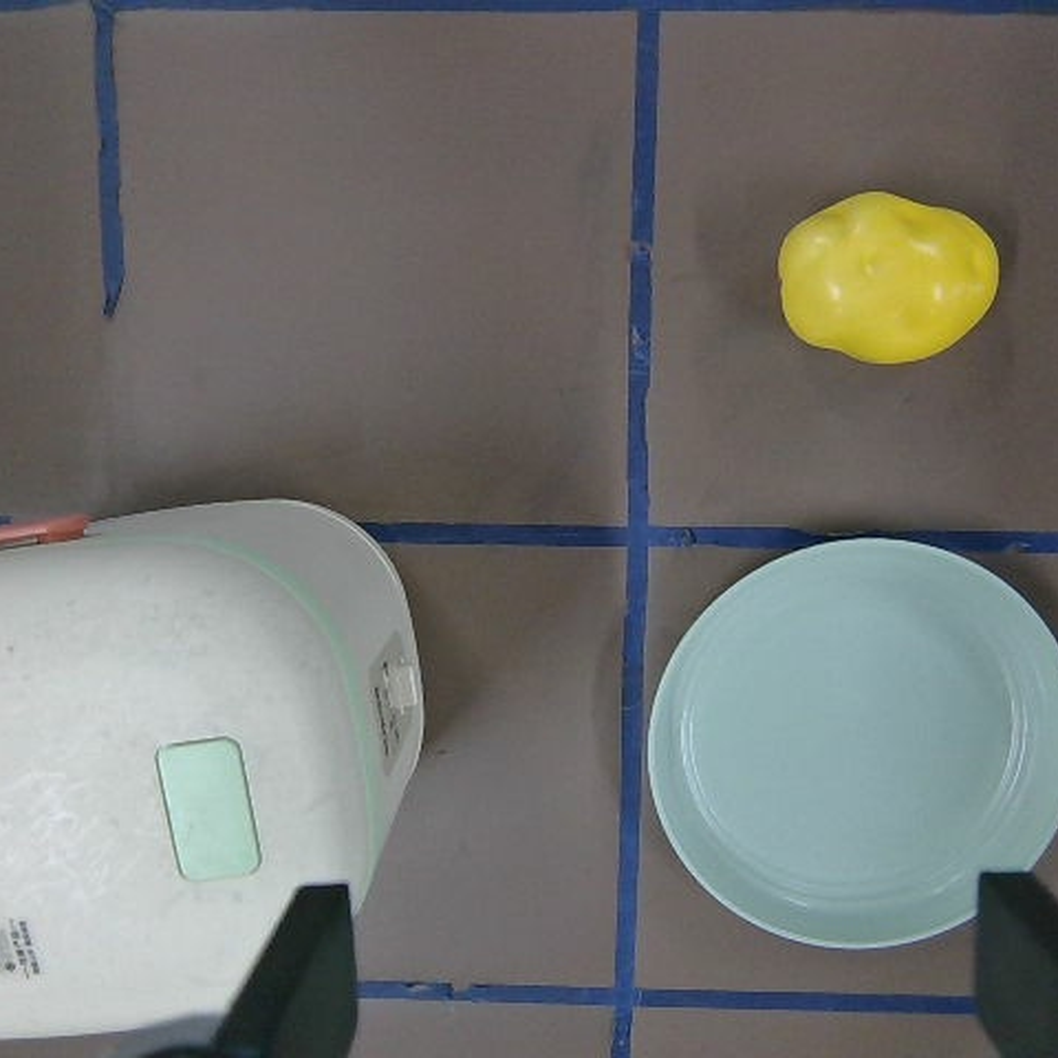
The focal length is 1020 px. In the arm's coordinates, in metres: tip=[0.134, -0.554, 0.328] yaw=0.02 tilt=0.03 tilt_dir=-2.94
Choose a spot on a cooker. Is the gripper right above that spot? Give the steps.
Cooker: at (117, 774)
Where the gripper would land: (632, 581)
Gap right in the image: about -0.161 m
Gap up in the image: about -0.029 m
Image right, in the arm's axes = (cos(yaw), sin(yaw)) = (cos(0.02), sin(0.02)) = (1.000, 0.020)
Image up, in the arm's axes = (-sin(yaw), cos(yaw)) = (-0.020, 1.000)
Move = gap right * image right + gap up * image up = -0.161 * (1.000, 0.020) + (-0.029) * (-0.020, 1.000) = (-0.160, -0.032) m
Target = tip + move = (0.134, -0.554) + (-0.160, -0.032) = (-0.026, -0.586) m
Length of the move = sqrt((-0.160)^2 + (-0.032)^2) = 0.163 m
Lined up (within 0.02 m)? 0.163 >= 0.02, so no
